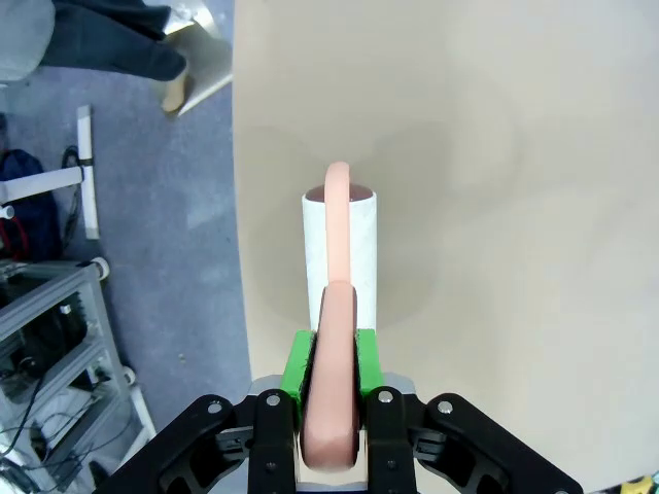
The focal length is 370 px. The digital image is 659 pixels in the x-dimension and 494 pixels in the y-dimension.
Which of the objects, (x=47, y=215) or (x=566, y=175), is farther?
(x=47, y=215)

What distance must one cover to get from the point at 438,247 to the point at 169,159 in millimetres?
1108

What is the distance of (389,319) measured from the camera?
28.0cm

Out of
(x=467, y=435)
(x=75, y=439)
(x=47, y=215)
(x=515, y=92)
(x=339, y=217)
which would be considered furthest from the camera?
(x=47, y=215)

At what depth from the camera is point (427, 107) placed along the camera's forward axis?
0.234 m

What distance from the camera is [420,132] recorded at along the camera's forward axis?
239 millimetres

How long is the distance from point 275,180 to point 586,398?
0.353 m

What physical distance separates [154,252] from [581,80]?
1.310 m

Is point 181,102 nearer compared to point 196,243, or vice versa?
point 181,102

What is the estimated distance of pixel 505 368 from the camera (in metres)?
0.285

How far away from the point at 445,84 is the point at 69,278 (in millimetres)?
1275

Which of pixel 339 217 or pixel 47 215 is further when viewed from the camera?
pixel 47 215

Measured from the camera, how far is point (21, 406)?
0.748 m

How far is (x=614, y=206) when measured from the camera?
0.238 meters

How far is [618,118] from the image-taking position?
0.218 meters

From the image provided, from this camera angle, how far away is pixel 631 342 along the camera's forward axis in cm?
26.9

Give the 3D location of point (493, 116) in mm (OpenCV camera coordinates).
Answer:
(115, -94, 231)

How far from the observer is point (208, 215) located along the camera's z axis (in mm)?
1182

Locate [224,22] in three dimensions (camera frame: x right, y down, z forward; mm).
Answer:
(-325, -725, 992)

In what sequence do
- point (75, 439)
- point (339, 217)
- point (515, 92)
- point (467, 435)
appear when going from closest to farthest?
point (467, 435), point (339, 217), point (515, 92), point (75, 439)

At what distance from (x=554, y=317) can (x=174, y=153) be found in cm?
116.9

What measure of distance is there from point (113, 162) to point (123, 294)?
1.671 ft

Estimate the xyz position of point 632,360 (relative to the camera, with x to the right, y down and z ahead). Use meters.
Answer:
(0.304, 0.108, 0.274)
